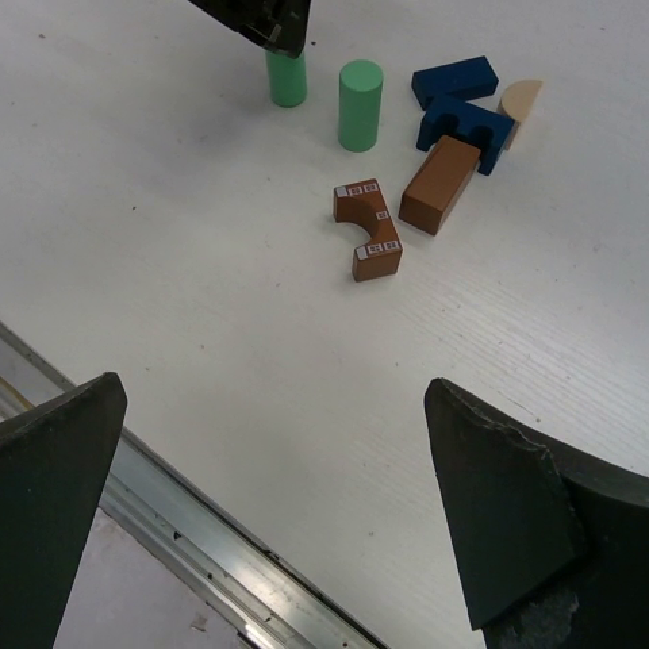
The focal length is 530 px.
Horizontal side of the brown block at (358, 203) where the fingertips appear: left
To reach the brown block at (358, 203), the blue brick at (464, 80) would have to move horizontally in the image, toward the left.
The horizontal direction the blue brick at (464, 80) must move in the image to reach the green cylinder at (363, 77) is left.
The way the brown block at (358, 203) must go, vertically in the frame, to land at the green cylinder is up.
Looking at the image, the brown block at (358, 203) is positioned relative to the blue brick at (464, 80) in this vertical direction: down.
